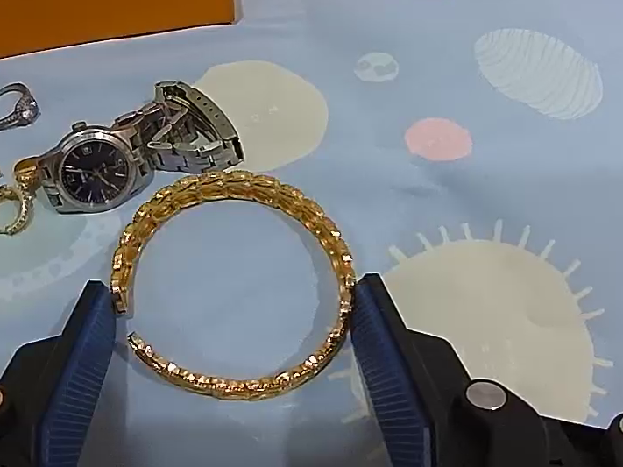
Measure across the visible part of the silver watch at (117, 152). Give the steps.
Real span ~ 5.4 cm
Edges: (39, 180), (224, 114)
Span in the image = sqrt((224 - 39)**2 + (180 - 114)**2) = 196 px
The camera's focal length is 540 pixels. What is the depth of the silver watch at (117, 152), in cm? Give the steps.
Depth = focal length * real span / span in the image = 540 * 5.4 / 196 = 14.9 cm
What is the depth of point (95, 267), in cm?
13.5
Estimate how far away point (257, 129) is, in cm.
15.9
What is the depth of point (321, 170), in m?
0.15
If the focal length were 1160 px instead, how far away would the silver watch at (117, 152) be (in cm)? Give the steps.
Depth = focal length * real span / span in the image = 1160 * 5.4 / 196 = 32.0 cm
